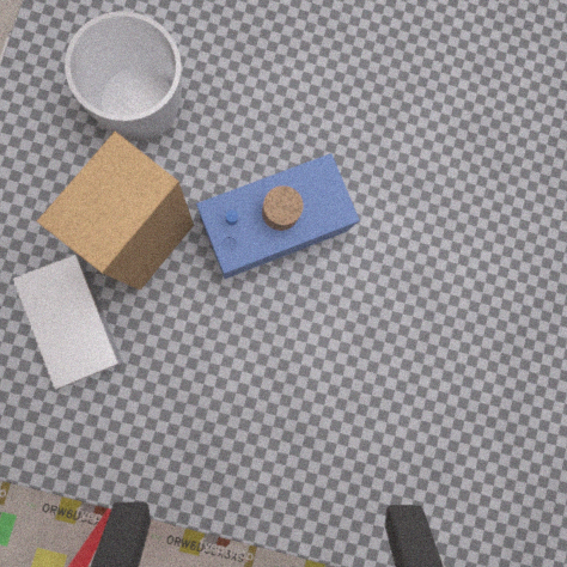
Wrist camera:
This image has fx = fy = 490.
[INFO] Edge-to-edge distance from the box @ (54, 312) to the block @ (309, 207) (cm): 13
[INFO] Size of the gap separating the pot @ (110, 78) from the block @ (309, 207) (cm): 9
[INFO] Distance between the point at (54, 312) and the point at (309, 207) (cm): 27
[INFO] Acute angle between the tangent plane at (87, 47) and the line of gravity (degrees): 5
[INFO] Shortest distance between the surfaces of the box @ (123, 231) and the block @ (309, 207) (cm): 1
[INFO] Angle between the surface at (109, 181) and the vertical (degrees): 90
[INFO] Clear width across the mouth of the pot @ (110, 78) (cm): 10
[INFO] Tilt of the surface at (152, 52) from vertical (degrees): 9
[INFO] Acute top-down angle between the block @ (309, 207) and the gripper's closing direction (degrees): 22
